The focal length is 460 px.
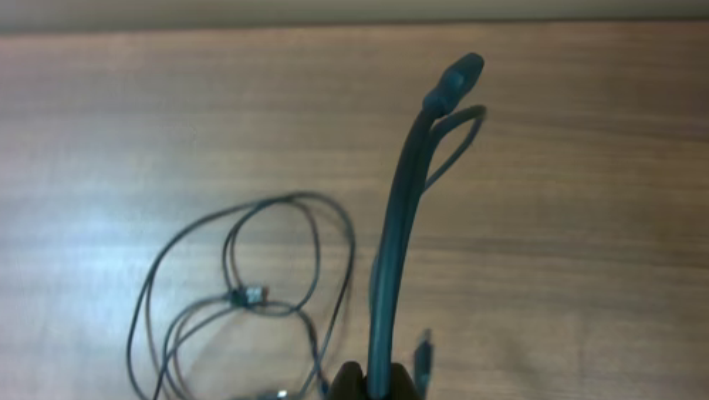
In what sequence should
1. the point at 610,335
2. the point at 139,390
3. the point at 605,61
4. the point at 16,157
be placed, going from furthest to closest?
the point at 16,157 > the point at 605,61 > the point at 139,390 > the point at 610,335

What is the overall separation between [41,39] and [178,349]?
0.376m

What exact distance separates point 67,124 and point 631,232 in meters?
0.561

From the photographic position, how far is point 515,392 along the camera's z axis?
0.372 meters

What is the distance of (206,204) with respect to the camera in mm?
448

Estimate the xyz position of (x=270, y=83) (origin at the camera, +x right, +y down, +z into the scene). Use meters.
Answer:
(-0.084, -0.118, 0.476)

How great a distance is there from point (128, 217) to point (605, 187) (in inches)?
17.74

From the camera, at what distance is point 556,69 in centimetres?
44.7

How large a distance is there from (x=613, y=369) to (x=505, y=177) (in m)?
0.187

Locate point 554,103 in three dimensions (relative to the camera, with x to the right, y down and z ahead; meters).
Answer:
(0.193, -0.093, 0.438)

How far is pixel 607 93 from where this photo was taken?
0.435 meters

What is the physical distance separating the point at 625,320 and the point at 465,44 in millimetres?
298

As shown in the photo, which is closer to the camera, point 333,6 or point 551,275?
point 551,275

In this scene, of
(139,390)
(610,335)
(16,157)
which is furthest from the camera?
(16,157)

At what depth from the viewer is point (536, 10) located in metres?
0.460

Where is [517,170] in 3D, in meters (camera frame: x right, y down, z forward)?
(0.152, -0.028, 0.423)

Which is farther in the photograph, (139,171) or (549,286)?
(139,171)

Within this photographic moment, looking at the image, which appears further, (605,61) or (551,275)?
(605,61)

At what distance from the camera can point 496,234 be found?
0.409 metres

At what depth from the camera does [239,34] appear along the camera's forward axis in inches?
19.51

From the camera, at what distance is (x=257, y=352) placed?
40.4 cm

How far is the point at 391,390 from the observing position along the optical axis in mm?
77

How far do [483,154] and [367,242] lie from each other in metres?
0.137
